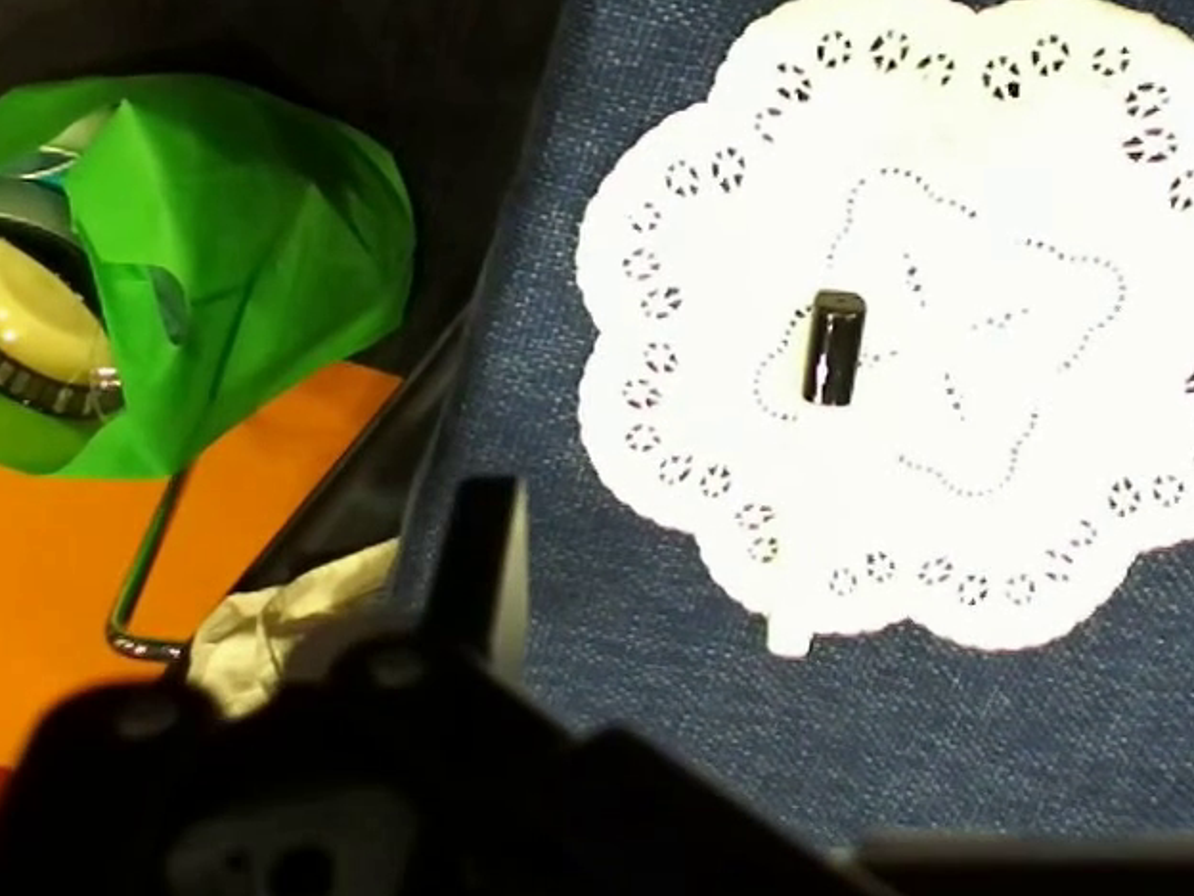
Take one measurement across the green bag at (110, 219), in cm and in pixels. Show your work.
Actual size ≈ 29.6 cm
Edge pixels: (110, 79), (110, 477)
Size in pixels = 477 - 79 = 398 px
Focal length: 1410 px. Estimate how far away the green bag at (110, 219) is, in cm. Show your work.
Distance = focal length · actual size / size in pixels = 1410 · 29.6 / 398 = 104.9 cm
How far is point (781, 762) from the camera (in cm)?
55.7
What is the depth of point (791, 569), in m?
0.513
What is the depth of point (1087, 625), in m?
0.523
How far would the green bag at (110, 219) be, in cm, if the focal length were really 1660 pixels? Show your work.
Distance = focal length · actual size / size in pixels = 1660 · 29.6 / 398 = 123.5 cm
